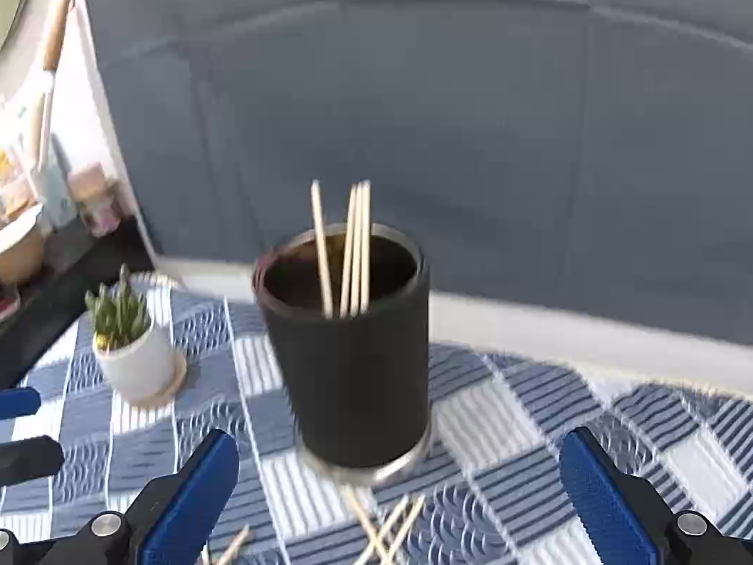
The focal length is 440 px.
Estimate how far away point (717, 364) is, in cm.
40.2
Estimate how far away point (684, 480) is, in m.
0.28
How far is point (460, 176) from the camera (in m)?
0.39
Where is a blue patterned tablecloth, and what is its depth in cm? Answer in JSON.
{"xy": [643, 412], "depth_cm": 34.3}
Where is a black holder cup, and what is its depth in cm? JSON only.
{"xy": [351, 362], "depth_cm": 24.3}
